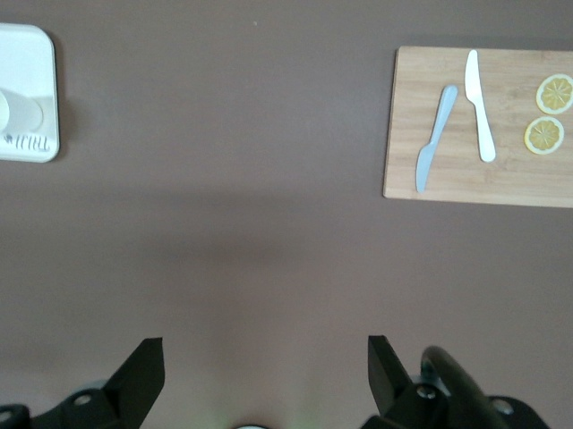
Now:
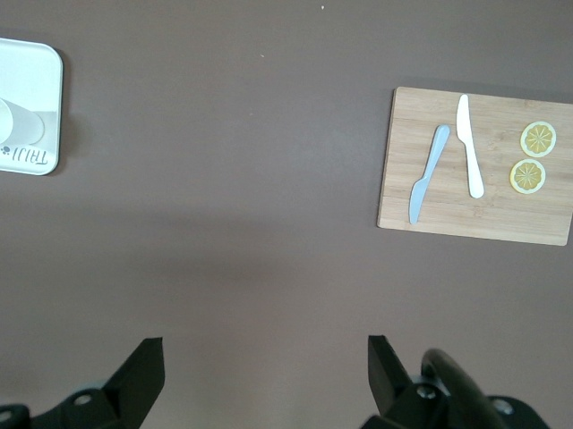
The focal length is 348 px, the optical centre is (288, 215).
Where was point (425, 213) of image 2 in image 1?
[433, 180]
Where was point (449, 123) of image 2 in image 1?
[457, 83]
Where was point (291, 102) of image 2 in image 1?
[288, 71]
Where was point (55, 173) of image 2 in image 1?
[57, 160]
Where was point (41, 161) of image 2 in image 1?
[43, 147]
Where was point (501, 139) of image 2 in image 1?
[515, 97]
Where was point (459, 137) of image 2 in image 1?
[468, 97]
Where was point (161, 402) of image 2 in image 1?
[178, 376]
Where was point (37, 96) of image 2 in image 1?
[32, 81]
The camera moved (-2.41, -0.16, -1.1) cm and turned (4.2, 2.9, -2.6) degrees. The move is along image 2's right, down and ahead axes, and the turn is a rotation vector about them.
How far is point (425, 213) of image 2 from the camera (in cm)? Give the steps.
Same point in image 1: (433, 180)
Lens distortion: small
Corrected for the turn = (433, 180) rotated by (-4.2, -2.9, 2.6) degrees = (413, 212)
Shift in x = 413 - 425 = -12 px
Pixels from centre = 413 - 288 = 125 px
Depth = (focal length * move right - pixels from centre * move ahead) / shift = (348 * (-2.41) - 125 * (-1.1)) / (-12) = (-838.68 - (-137.5)) / (-12) = -701.18 / (-12) = 58.4 cm
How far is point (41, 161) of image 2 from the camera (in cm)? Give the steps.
Same point in image 1: (43, 147)
Lens distortion: small
Corrected for the turn = (43, 147) rotated by (-4.2, -2.9, 2.6) degrees = (22, 159)
Shift in x = 22 - 41 = -19 px
Pixels from centre = 22 - 288 = -266 px
Depth = (focal length * move right - pixels from centre * move ahead) / shift = (348 * (-2.41) - (-266) * (-1.1)) / (-19) = (-838.68 - 292.6) / (-19) = -1131.28 / (-19) = 59.5 cm
